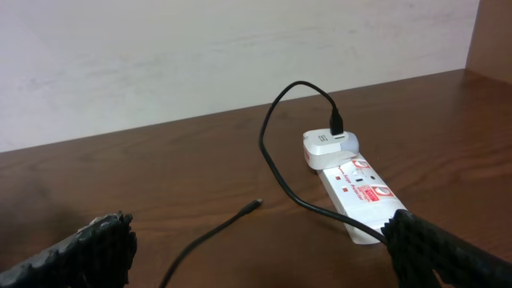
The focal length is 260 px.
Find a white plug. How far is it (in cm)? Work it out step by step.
Position in the image: (330, 150)
Endpoints: (305, 151), (359, 144)
Span in the image = sqrt((359 - 305)^2 + (151 - 144)^2) = 54 px
Physical span ≈ 7.0 cm
Distance from the camera = focal length * physical span / span in the image = 260 * 7.0 / 54 = 33.7 cm
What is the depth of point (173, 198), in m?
0.380
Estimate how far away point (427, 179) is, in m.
0.330
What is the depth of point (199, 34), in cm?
52.6
